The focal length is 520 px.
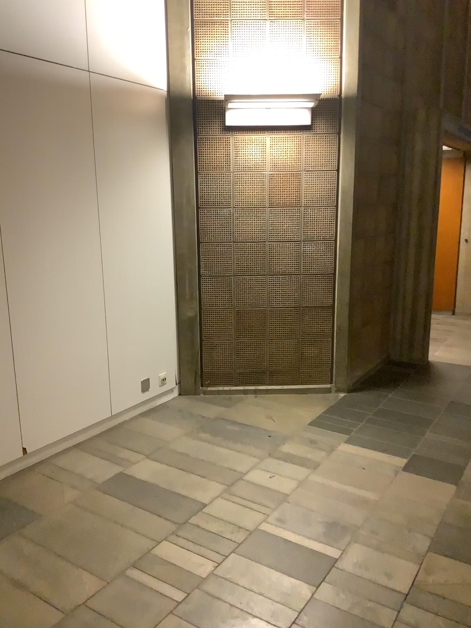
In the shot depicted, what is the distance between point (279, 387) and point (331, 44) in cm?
253

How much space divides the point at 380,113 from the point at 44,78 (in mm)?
2711

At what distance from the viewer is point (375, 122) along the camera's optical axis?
4203 mm

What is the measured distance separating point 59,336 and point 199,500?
49.2 inches

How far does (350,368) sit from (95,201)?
2375 mm

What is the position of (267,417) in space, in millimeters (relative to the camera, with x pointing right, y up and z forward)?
(231, -771, 3664)

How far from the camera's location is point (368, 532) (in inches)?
93.2

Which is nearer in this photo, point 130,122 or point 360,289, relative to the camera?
point 130,122

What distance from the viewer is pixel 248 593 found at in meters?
1.99

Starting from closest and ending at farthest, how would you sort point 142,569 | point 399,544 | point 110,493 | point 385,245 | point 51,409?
1. point 142,569
2. point 399,544
3. point 110,493
4. point 51,409
5. point 385,245

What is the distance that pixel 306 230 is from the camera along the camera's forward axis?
3.88 metres

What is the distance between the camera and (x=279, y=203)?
12.6ft

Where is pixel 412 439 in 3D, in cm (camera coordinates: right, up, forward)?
(112, -83, 330)

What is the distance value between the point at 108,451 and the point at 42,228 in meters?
1.37

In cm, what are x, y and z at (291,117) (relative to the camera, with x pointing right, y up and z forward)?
(39, 128, 352)

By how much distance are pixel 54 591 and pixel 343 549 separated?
119 cm

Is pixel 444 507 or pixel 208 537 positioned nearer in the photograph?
pixel 208 537

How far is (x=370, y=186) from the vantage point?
4215mm

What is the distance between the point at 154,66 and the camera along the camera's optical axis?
3492 millimetres

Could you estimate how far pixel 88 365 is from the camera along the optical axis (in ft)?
10.8

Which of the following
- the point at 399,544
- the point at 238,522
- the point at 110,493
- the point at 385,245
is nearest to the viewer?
the point at 399,544

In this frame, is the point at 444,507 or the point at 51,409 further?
the point at 51,409

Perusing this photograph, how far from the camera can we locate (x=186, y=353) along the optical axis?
4.05m
